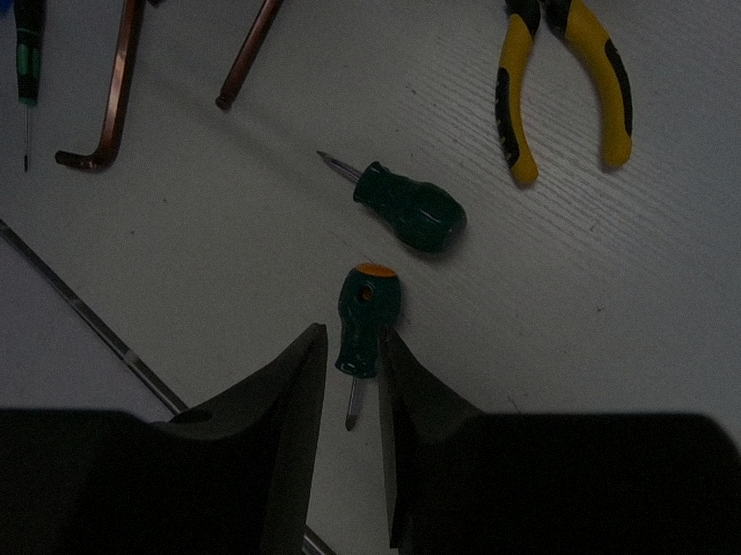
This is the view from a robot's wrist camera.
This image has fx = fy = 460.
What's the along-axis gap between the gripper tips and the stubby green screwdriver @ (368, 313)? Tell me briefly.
Roughly 2.1 inches ahead of the tips.
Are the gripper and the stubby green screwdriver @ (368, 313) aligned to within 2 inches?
No.
